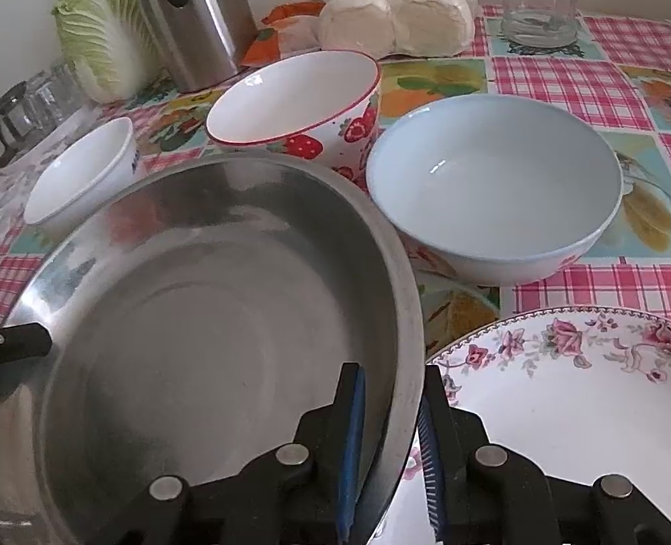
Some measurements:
Query: Depth reading at the point at 121,482, in m?
Result: 0.148m
Query: Which one is less deep in the scene, the point at 496,418 or the point at 361,486?
Result: The point at 361,486
Query: For this image, determine the depth of the point at 59,216. I need it in m.
Result: 0.240m
Query: Estimate how far from the lens the point at 600,157 is. I need it in m.
Result: 0.155m
Query: From the point at 350,350, how far is the point at 275,435, in m?
Result: 0.043m
Query: Estimate the camera's range to the point at 350,350. I need it in m.
Result: 0.151m
Query: What's the depth of the point at 275,435 in this frame, in m?
Result: 0.144m
Query: What distance separates the point at 600,157 from the point at 496,418, in m?
Result: 0.125m
